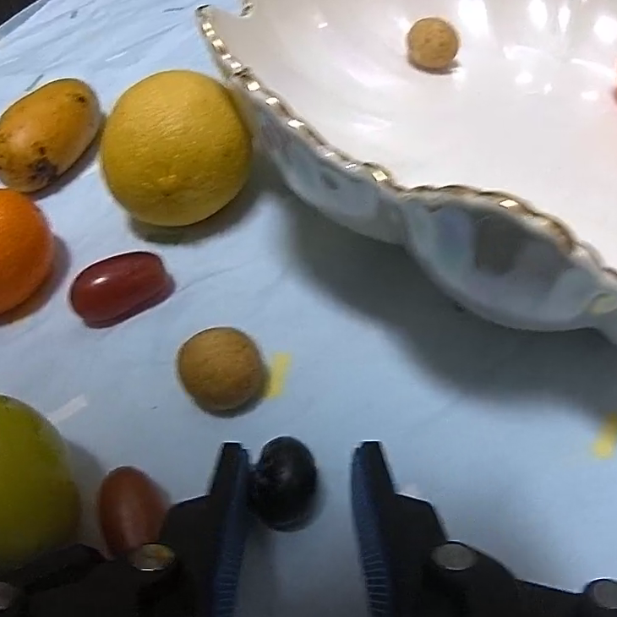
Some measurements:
1. How distant is the red date at pixel column 111, row 291 from the small yellowish-brown fruit at pixel column 434, row 42? Round it. Write numbers in words.
eighteen centimetres
2. What's the grasp width for the red date at pixel column 111, row 291? Round it. Write numbers in words.
two centimetres
3. Range to the red date at pixel column 111, row 291? Round it. Write numbers in words.
fifteen centimetres
